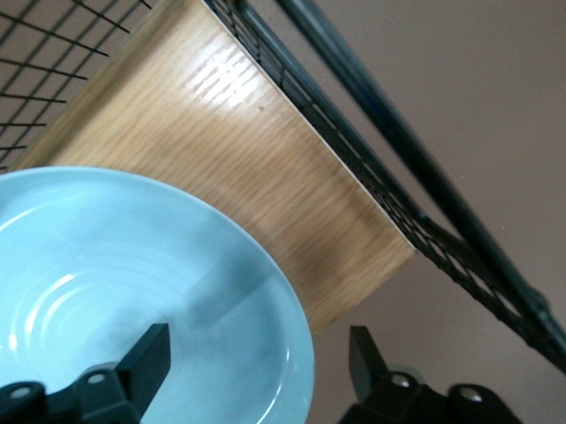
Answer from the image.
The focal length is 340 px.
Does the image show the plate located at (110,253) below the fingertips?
No.
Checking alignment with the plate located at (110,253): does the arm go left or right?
For the plate located at (110,253), it's left.
